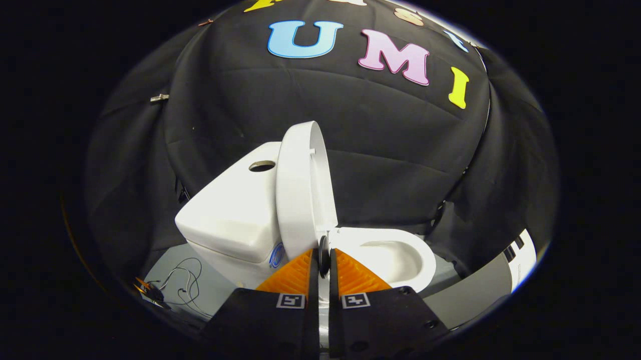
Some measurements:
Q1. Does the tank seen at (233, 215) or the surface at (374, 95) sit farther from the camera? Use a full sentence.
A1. Of the tank seen at (233, 215) and the surface at (374, 95), the one farther from the camera is the surface at (374, 95).

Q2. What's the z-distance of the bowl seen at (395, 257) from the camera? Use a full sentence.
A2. From the lens, the bowl seen at (395, 257) is about 564 mm away.

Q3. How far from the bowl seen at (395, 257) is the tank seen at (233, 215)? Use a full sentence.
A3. In the real scene, the tank seen at (233, 215) and the bowl seen at (395, 257) are separated by 657 mm, point to point.

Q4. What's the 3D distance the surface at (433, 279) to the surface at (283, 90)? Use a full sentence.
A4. The distance from the surface at (433, 279) to the surface at (283, 90) is 1550 mm.

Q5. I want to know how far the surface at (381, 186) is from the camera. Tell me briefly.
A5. The surface at (381, 186) is at a depth of 901 mm.

